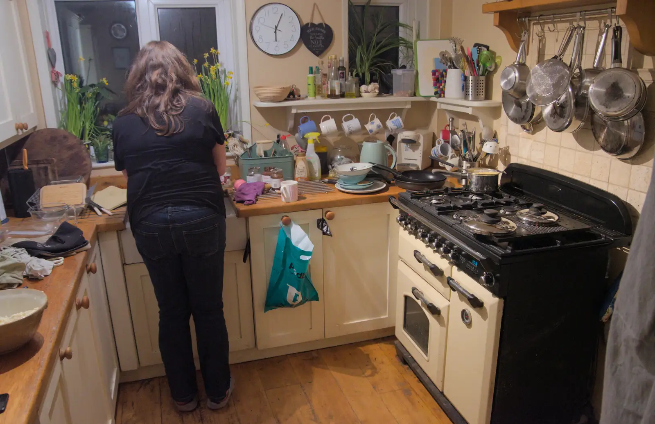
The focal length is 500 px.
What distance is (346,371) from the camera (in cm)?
255

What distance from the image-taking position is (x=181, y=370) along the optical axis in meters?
2.21

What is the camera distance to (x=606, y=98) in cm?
176

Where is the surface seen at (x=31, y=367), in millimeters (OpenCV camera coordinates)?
(-669, 352, 1136)

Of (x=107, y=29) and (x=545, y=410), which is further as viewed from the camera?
(x=107, y=29)

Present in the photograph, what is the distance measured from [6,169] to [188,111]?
1.19 meters

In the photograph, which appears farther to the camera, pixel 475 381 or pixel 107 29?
pixel 107 29

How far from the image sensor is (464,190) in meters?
2.36

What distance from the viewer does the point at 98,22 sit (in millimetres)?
2707

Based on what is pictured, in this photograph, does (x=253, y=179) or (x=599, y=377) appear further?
(x=253, y=179)

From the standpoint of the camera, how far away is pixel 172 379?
2.22 meters

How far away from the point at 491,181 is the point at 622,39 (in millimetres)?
766

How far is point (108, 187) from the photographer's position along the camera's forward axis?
249cm

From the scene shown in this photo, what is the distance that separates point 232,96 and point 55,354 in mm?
2010

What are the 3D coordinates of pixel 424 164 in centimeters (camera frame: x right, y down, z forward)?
(57, -28, 294)

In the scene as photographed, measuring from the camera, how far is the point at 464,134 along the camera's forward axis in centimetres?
259

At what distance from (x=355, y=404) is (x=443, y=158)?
4.46 ft

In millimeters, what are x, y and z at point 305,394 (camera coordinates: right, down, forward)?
(-106, 865, 2383)

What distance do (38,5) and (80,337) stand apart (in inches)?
71.9

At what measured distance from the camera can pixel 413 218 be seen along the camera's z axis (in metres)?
2.26

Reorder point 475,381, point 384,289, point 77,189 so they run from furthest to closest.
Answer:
point 384,289 > point 77,189 > point 475,381

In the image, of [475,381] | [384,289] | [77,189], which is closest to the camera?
[475,381]

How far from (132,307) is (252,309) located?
0.56 metres
